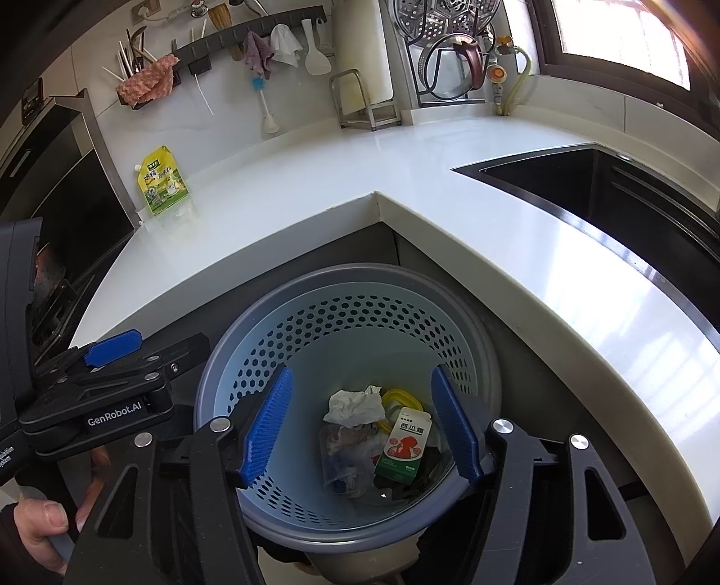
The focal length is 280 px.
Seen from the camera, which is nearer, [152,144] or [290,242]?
[290,242]

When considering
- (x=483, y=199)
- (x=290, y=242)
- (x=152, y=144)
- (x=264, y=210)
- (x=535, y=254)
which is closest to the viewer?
(x=535, y=254)

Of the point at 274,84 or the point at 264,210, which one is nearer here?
the point at 264,210

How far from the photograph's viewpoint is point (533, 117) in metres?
0.49

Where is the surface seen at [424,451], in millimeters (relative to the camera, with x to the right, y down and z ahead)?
(89, 207, 350)

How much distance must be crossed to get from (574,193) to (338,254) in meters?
0.44

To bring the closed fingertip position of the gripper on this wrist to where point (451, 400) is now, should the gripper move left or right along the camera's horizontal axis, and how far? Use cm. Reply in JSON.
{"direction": "right", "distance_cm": 3.0}

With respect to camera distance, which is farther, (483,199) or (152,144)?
(152,144)

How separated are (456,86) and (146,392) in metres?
0.77

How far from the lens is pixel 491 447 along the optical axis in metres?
0.07

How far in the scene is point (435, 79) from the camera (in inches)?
16.70

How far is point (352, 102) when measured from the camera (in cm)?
57.3

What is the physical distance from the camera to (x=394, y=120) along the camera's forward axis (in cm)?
55.3

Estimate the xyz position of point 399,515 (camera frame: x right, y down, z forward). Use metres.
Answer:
(0.022, 0.124, 0.129)

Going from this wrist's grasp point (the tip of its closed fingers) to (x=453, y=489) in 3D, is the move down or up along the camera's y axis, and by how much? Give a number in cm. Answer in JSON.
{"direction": "down", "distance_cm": 7.1}

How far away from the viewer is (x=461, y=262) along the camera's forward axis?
18.7 centimetres

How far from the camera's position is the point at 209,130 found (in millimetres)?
565

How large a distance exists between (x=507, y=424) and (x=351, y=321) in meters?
0.27

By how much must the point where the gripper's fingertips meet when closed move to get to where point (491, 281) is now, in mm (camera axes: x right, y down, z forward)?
(82, -53, 34)

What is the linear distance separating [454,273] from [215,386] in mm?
244

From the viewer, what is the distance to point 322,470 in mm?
375

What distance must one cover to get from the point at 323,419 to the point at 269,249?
29.2cm

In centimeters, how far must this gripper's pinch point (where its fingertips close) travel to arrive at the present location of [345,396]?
29.7

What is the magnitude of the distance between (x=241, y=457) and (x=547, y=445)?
0.09m

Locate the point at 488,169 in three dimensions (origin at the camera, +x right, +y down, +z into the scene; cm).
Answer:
(14.8, -16.1, 27.1)

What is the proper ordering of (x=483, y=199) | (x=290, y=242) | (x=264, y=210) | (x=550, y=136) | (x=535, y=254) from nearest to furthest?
(x=535, y=254) → (x=483, y=199) → (x=290, y=242) → (x=264, y=210) → (x=550, y=136)

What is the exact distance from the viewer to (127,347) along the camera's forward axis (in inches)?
6.59
